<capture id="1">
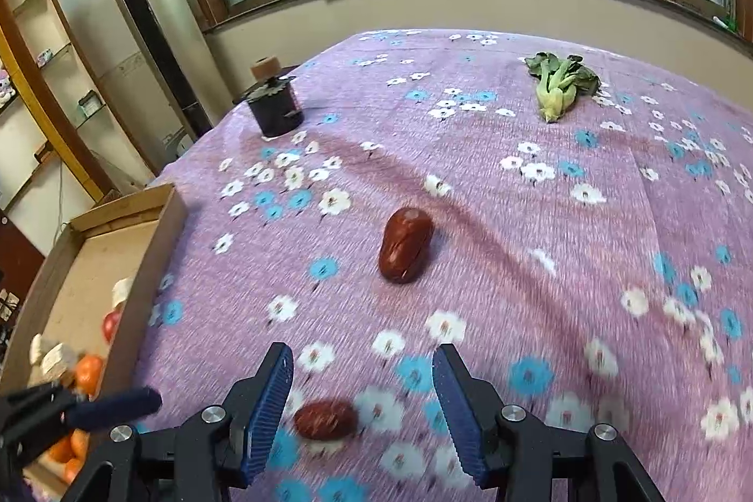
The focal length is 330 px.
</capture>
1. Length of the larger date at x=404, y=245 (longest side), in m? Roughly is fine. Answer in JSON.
{"value_m": 0.05}
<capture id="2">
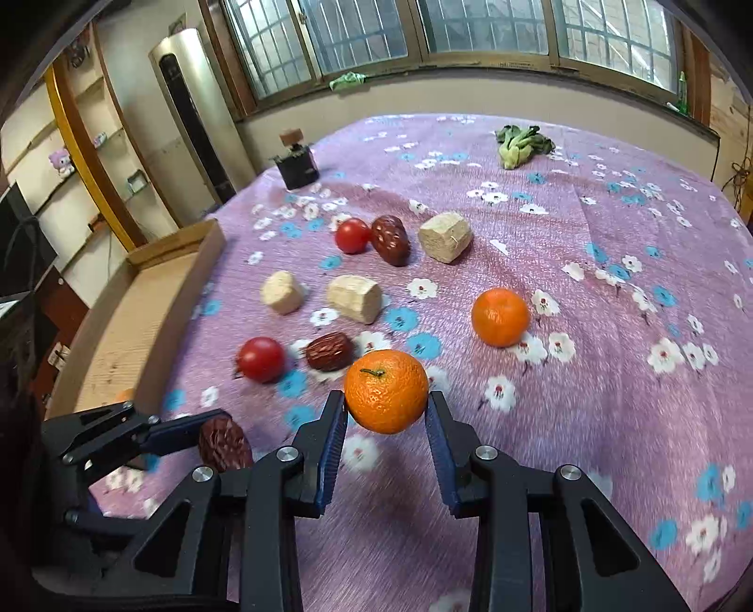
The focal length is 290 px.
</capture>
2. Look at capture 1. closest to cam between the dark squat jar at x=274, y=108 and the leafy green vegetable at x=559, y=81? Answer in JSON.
{"value": "leafy green vegetable"}
